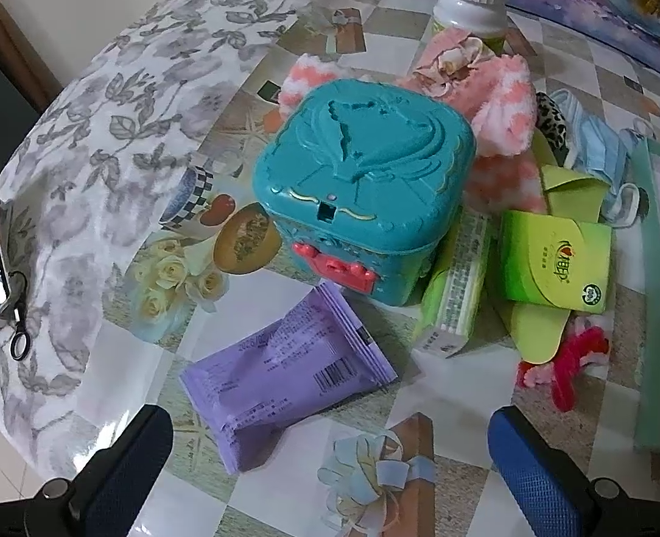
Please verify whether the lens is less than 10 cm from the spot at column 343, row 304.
No

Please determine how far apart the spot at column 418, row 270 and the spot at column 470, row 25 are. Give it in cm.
About 20 cm apart.

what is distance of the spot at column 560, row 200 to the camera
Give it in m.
About 0.19 m.

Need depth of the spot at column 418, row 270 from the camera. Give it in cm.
The spot at column 418, row 270 sits about 16 cm away.

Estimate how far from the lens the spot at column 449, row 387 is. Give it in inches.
The camera is 7 in from the spot at column 449, row 387.

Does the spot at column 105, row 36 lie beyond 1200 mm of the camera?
No

